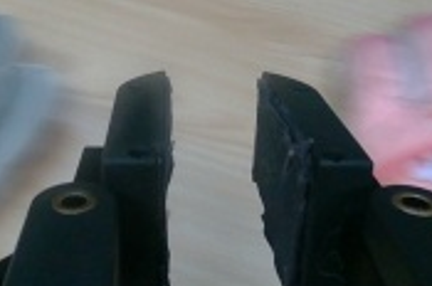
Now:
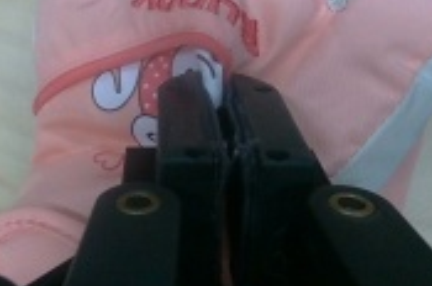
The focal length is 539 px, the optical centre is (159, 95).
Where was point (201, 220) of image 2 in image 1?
on the gripper
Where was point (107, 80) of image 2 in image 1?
out of view
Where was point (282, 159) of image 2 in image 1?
on the gripper
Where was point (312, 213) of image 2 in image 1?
on the gripper
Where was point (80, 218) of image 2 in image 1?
out of view
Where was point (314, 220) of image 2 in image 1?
on the gripper
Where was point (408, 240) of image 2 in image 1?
on the gripper
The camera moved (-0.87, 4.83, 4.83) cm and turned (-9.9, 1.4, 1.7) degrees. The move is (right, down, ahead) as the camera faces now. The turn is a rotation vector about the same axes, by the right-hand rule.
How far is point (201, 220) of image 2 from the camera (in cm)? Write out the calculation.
Same point in image 1: it moves with the camera, so can't triangulate
Depth ≈ 7.8 cm
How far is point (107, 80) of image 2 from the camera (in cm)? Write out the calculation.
Same point in image 1: out of view, so can't triangulate
Depth ≈ 12.6 cm
